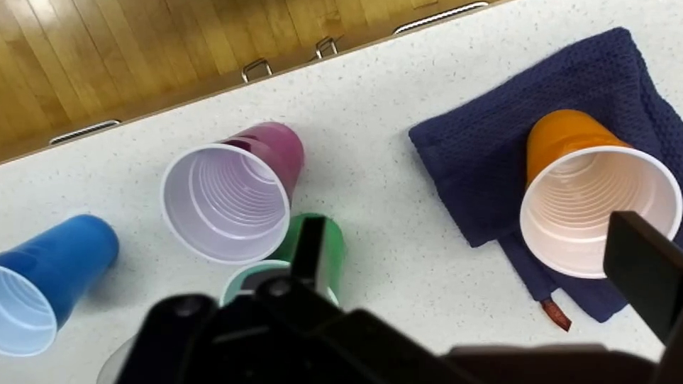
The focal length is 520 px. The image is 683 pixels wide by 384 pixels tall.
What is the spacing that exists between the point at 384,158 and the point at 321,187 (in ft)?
0.215

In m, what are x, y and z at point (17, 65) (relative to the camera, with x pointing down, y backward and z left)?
(-0.353, -1.490, 0.898)

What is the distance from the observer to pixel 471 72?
0.421 metres

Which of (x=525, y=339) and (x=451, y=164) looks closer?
(x=451, y=164)

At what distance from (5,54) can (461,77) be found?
1504 mm

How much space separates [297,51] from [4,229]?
0.880 metres

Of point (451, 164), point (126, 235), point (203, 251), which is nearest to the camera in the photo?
point (203, 251)

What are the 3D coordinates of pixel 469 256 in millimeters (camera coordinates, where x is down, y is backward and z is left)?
(60, -482, -120)

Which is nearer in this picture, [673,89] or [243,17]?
[673,89]

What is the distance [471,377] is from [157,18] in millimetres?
1447

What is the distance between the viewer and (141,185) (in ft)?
1.676

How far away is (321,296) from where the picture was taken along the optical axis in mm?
114

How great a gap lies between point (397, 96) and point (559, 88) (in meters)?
0.132

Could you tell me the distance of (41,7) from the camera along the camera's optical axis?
4.629 feet

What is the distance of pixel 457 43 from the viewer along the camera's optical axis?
415 mm

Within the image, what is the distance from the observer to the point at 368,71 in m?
0.435

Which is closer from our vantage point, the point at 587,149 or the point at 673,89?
the point at 587,149

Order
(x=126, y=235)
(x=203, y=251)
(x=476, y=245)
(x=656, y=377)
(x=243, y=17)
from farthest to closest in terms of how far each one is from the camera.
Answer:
(x=243, y=17)
(x=126, y=235)
(x=476, y=245)
(x=203, y=251)
(x=656, y=377)

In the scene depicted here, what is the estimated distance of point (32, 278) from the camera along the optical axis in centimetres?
42.1

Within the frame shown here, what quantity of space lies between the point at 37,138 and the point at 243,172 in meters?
1.350

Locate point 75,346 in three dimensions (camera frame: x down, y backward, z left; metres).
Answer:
(0.174, -0.604, 0.297)

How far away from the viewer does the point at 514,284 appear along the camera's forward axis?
0.486 metres

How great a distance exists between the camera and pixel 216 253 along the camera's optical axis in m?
0.383
